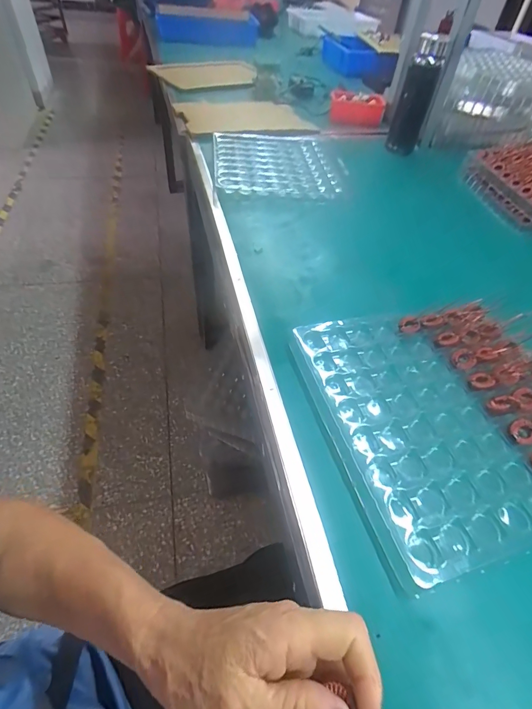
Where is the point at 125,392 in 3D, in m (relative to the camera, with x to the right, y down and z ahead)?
(-0.460, 0.125, 1.201)

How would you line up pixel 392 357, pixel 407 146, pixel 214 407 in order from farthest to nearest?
pixel 407 146 > pixel 214 407 > pixel 392 357

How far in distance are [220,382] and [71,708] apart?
23.91 inches

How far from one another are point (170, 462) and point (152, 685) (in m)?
0.92

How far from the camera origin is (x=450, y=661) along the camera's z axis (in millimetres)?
262

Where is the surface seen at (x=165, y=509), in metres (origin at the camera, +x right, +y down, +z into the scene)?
(-0.271, 0.418, 0.988)

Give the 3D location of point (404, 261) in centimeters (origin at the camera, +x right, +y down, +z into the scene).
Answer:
(23.2, -15.6, 61.4)

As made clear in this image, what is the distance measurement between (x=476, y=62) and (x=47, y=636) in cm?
144.7

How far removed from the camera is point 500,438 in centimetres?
38.3

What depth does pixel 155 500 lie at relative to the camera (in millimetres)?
1003

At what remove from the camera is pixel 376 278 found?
1.869 feet

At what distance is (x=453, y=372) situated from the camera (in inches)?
17.28

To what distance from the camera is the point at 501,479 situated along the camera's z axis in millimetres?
354

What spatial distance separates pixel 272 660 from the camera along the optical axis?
18.5cm

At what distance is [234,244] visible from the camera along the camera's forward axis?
1.953ft

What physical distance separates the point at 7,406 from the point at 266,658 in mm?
1228

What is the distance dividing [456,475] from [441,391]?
10.7 cm

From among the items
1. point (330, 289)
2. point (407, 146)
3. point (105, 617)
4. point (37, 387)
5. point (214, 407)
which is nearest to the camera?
point (105, 617)

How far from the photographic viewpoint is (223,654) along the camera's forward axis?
186 millimetres

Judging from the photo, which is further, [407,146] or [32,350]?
[32,350]

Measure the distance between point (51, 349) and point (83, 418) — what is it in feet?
1.09

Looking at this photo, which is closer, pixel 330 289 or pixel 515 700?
pixel 515 700
